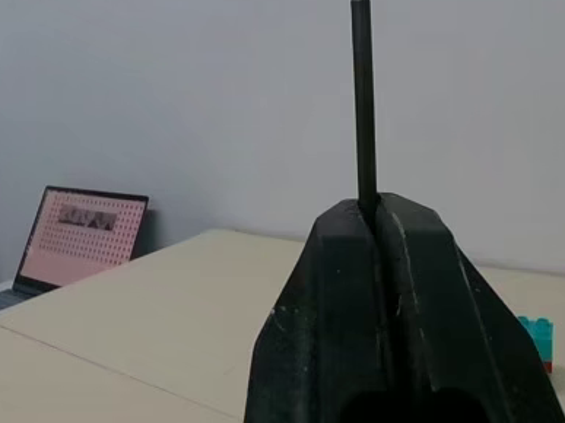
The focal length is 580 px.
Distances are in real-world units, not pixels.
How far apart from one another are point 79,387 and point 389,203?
0.475m

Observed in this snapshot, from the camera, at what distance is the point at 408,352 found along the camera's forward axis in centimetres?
6.5

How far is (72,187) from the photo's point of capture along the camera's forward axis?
3.519 ft

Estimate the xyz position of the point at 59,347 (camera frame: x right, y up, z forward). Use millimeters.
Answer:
(-215, -132, 576)

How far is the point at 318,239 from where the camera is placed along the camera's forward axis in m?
0.079

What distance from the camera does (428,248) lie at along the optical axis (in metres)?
0.074

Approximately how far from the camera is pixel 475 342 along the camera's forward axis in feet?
0.206

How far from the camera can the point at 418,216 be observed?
8.3 cm

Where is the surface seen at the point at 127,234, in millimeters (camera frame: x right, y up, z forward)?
(-250, -36, 953)

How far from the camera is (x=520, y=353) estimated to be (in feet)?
0.213

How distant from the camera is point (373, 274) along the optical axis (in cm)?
7.2

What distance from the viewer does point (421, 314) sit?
0.065 meters

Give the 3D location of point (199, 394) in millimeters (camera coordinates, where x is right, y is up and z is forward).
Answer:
(-66, -146, 474)
